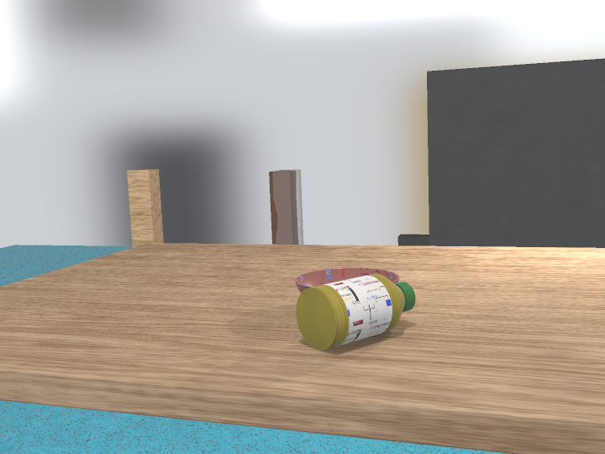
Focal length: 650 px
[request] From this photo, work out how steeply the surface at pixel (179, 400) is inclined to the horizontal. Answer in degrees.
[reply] 90
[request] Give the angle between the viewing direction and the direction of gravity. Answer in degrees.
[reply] 83
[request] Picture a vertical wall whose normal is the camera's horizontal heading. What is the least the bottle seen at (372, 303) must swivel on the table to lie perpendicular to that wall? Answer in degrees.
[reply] 52
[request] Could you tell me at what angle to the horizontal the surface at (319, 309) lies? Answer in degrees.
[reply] 90
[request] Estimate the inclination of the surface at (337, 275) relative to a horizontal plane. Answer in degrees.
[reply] 68
